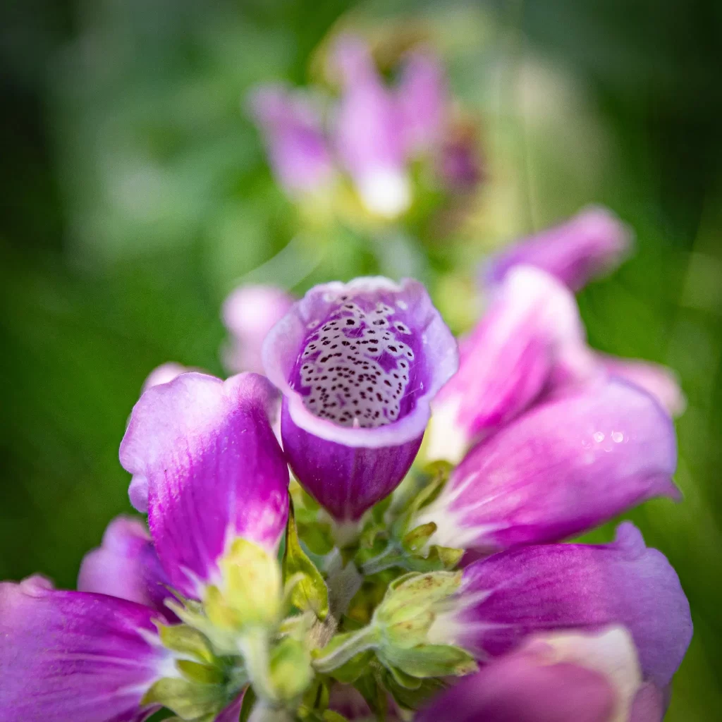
- farther target (the petal at 559,470, the flower cluster at 369,130): The flower cluster
- gripper opening for the petal at 559,470: 21 millimetres
- the open flower throat at 357,363 est. width: 20 millimetres
- the flower cluster at 369,130 measured width: 67 millimetres
- direct distance the flower cluster at 369,130–the flower tube at 572,600: 204 millimetres
- sensor-to-open flower throat at 357,363 distance: 181 millimetres
